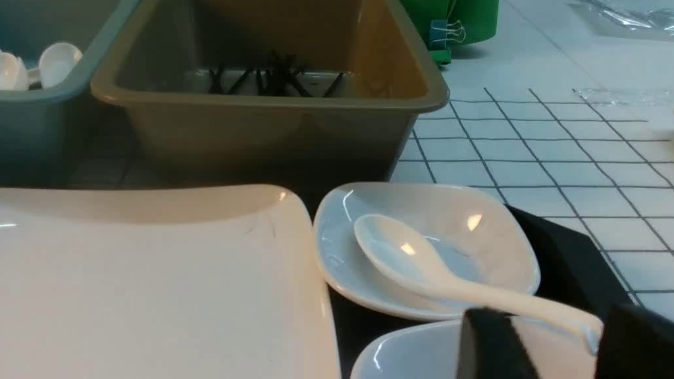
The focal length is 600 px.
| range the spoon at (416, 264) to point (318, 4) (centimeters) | 33 |
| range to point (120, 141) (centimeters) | 49 |
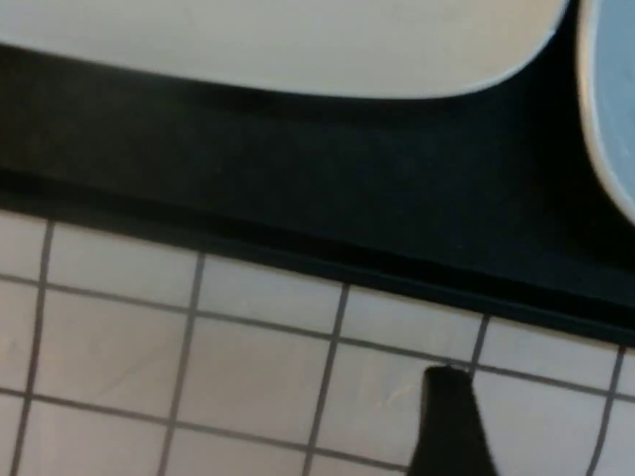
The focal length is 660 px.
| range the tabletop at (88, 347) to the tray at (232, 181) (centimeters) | 7 |
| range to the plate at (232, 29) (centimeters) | 18 |
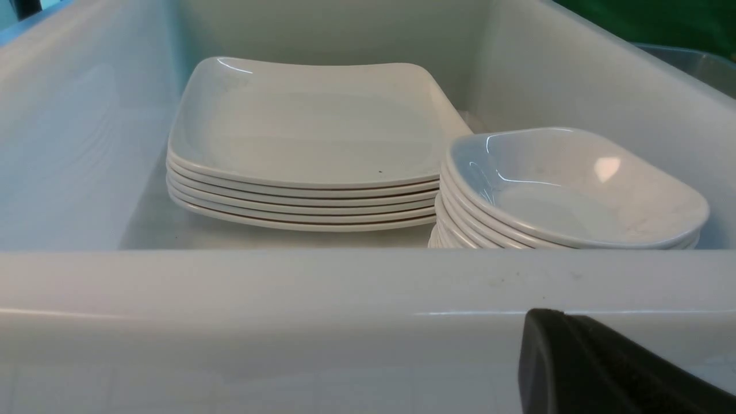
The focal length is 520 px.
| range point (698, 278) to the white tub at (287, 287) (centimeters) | 11 |
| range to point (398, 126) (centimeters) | 47 |
